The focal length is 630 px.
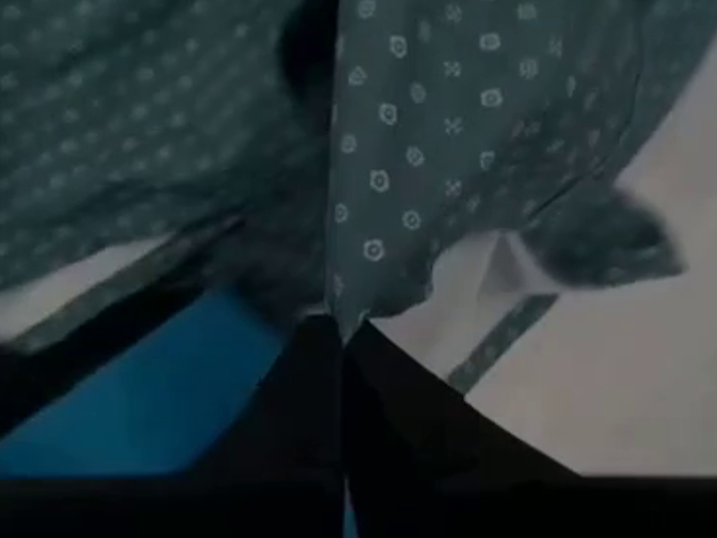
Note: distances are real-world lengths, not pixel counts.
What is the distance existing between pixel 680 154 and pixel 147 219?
7.25 inches

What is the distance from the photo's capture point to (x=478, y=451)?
0.216ft

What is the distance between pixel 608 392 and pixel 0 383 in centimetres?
21.8

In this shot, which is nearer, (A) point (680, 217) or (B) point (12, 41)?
(B) point (12, 41)

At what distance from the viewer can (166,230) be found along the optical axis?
18.6 centimetres

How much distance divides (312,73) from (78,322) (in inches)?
4.05

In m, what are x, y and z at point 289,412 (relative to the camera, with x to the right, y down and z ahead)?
(-0.008, 0.016, 0.073)

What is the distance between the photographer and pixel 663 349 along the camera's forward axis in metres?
0.26

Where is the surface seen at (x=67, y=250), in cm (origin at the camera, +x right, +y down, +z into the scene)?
(-8.7, -0.5, 18.1)

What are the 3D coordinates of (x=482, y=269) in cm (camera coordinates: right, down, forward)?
(4.0, 0.0, 21.3)

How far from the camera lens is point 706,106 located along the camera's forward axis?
0.746 feet

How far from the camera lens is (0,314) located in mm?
184

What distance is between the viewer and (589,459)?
0.862ft

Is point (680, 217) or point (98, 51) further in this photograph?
point (680, 217)

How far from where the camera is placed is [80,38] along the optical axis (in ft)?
0.56

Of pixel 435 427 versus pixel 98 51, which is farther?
pixel 98 51

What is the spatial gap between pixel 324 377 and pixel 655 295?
0.654 feet

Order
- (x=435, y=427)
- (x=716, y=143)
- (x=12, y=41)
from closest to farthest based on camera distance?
(x=435, y=427), (x=12, y=41), (x=716, y=143)

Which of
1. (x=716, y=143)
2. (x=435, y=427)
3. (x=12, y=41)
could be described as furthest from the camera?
(x=716, y=143)

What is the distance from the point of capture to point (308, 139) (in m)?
0.18

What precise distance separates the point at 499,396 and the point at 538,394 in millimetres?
16

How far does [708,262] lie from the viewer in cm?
24.7
